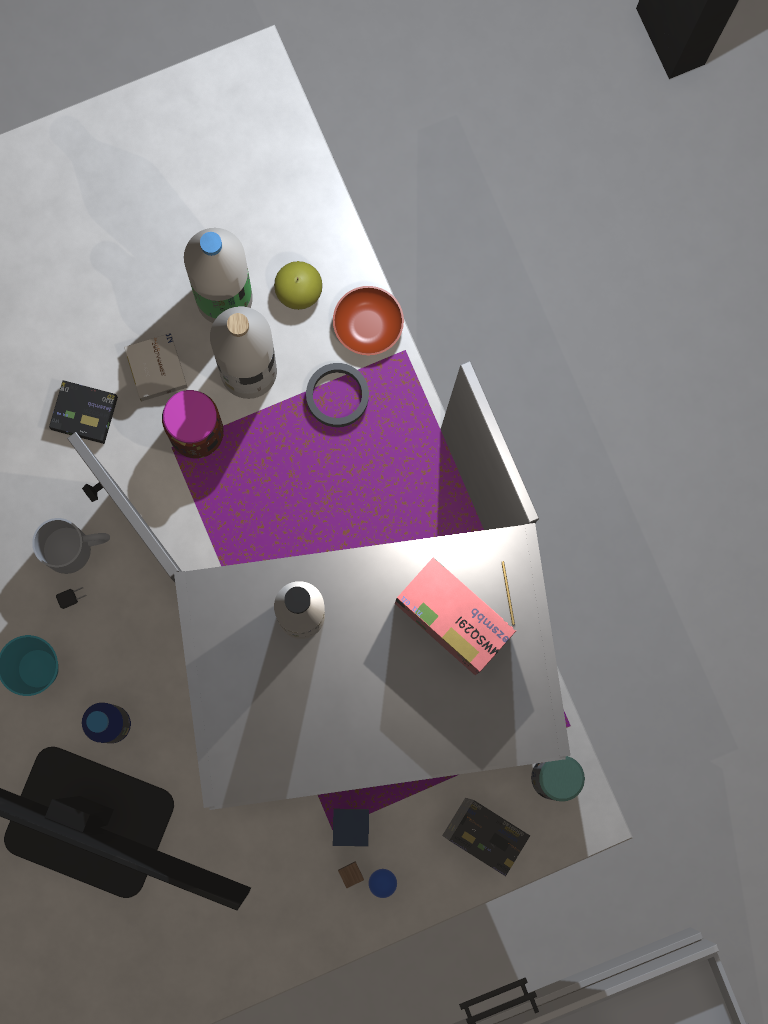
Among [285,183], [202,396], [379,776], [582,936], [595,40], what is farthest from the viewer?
[595,40]

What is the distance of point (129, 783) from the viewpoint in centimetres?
275.1

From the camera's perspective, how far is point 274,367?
2.776m

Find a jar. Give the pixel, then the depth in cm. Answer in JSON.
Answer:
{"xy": [193, 424], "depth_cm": 269.9}

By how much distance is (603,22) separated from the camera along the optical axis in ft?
12.815

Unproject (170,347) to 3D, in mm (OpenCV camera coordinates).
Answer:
(-328, -253, 2825)

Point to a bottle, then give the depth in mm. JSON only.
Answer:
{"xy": [299, 609], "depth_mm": 2100}

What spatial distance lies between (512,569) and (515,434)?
1459 millimetres

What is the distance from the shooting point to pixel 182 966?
2.727 meters

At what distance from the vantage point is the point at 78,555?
271.1cm

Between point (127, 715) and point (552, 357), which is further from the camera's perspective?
point (552, 357)

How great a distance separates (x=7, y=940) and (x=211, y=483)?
0.746 meters

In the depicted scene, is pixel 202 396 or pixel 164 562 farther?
pixel 202 396

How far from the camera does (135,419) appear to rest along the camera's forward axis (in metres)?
2.835

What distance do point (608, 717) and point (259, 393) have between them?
1247 mm

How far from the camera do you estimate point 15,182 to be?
113.41 inches

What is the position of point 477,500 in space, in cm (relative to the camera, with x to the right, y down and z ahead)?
(14.0, -1.7, 275.8)

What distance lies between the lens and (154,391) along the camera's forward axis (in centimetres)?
281.5

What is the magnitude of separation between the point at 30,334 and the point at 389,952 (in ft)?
4.914
